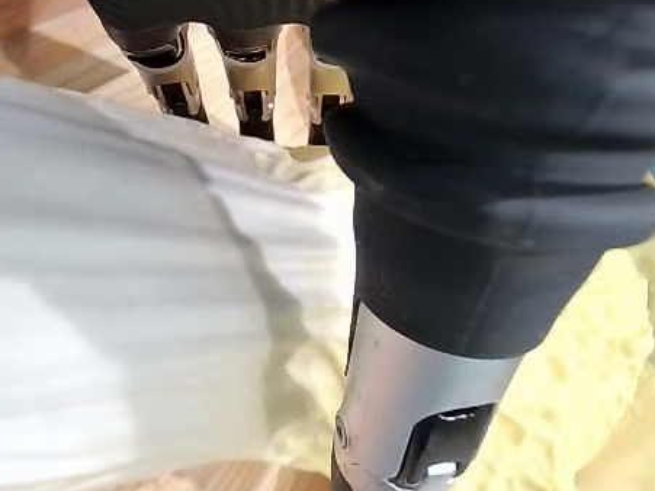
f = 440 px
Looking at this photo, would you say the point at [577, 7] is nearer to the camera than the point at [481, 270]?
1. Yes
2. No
1
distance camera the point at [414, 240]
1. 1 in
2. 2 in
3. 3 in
3
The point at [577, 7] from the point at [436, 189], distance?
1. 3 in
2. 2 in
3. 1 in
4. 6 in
3
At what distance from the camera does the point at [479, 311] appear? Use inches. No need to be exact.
3 in
